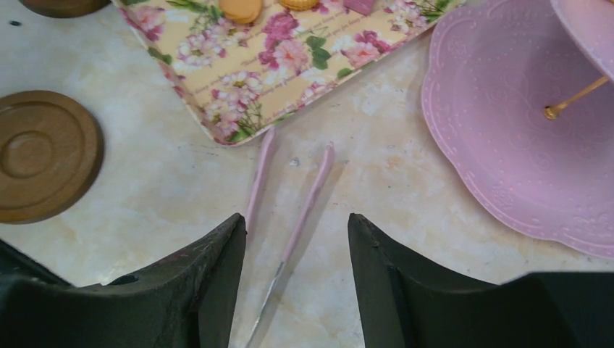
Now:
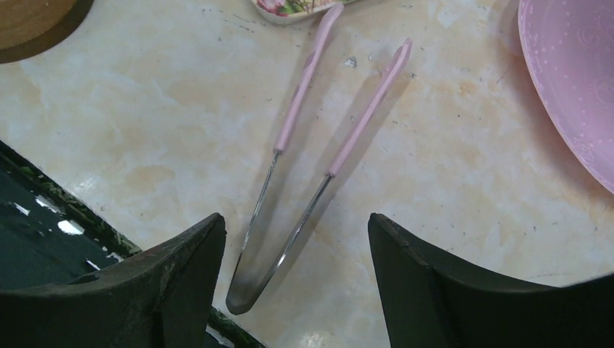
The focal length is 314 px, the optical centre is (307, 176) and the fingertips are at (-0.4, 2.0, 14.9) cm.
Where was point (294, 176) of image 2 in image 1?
[260, 263]
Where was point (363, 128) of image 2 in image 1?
[306, 217]
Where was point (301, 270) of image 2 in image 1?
[273, 336]
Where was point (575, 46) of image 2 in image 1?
[485, 106]
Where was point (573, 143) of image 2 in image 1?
[487, 192]
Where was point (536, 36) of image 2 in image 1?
[448, 106]
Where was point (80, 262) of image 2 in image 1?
out of view
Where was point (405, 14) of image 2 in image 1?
[335, 112]
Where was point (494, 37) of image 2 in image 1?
[413, 113]
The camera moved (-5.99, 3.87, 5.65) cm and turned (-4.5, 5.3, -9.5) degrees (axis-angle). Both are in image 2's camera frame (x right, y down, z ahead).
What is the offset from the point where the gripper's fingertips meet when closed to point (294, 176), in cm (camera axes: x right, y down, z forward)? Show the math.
In image 1: (260, 263)
Lens distortion: small
Without the rotation = (260, 263) rotated by (4.5, -5.3, 9.5) degrees = (219, 227)
Parallax in x = 219 - 294 = -75 px
Pixels from centre = 219 - 307 = -88 px
Depth = (focal length × move right - pixels from centre × move ahead) / parallax = (314 × (-5.99) - (-88) × 5.65) / (-75) = (-1880.86 - (-497.2)) / (-75) = -1383.66 / (-75) = 18.4 cm
Right of the camera = (x - centre x) × depth / focal length = (294 - 307) × 18.4 / 314 = -0.8 cm
Down from the camera = (y - centre y) × depth / focal length = (176 - 176) × 18.4 / 314 = 0.0 cm
From the fingertips = (right, down, depth) - fingertips = (-0.8, 0.0, 18.4) - (-0.4, 2.0, 14.9) = (-0.4, -2.0, 3.5) cm
Between the fingers? no
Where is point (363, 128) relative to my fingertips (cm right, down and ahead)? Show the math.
In image 1: (306, 217)
Lens distortion: small
Without the rotation = (306, 217) rotated by (4.5, -5.3, 9.5) degrees = (272, 189)
Parallax in x = 272 - 363 = -91 px
Pixels from centre = 272 - 307 = -35 px
Depth = (focal length × move right - pixels from centre × move ahead) / parallax = (314 × (-5.99) - (-35) × 5.65) / (-91) = (-1880.86 - (-197.75)) / (-91) = -1683.11 / (-91) = 18.5 cm
Right of the camera = (x - centre x) × depth / focal length = (363 - 307) × 18.5 / 314 = 3.3 cm
Down from the camera = (y - centre y) × depth / focal length = (128 - 176) × 18.5 / 314 = -2.8 cm
From the fingertips = (right, down, depth) - fingertips = (3.3, -2.8, 18.5) - (-0.4, 2.0, 14.9) = (3.7, -4.8, 3.6) cm
Between the fingers? no
